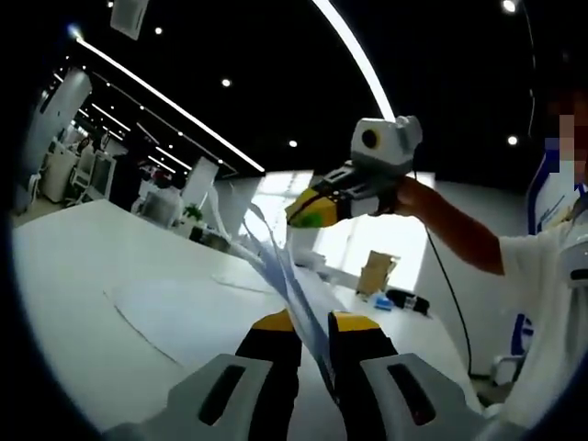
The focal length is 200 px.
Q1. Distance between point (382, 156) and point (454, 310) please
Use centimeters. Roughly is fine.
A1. 247

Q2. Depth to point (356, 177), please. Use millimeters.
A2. 242

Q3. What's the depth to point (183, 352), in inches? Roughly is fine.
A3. 5

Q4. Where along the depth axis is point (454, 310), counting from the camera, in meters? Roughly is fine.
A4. 1.67

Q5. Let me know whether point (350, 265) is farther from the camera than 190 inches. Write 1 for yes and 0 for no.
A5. 0

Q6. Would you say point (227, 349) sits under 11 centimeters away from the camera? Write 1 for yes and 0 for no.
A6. 0

